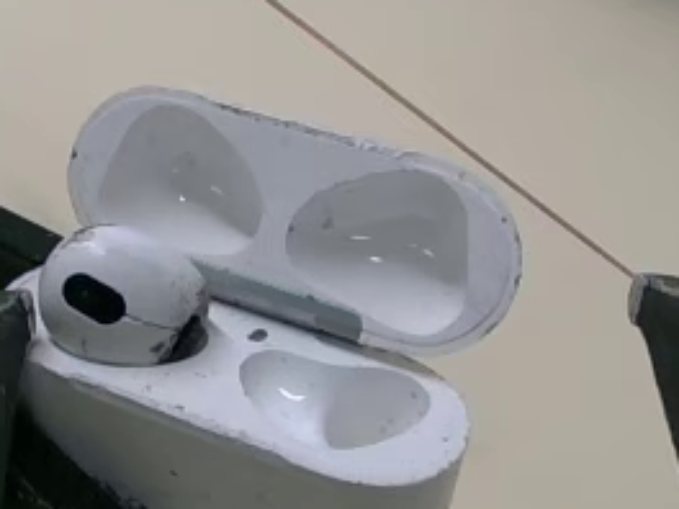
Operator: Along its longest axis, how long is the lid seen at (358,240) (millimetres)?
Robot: It's about 53 millimetres long.
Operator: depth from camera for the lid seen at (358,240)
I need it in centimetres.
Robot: Around 11 centimetres.
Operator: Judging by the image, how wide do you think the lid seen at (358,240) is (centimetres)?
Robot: Looks like 2 centimetres.
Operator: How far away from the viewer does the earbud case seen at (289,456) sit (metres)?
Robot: 0.09 metres or so.
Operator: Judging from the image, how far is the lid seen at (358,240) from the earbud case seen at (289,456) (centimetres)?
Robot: About 3 centimetres, straight-line.
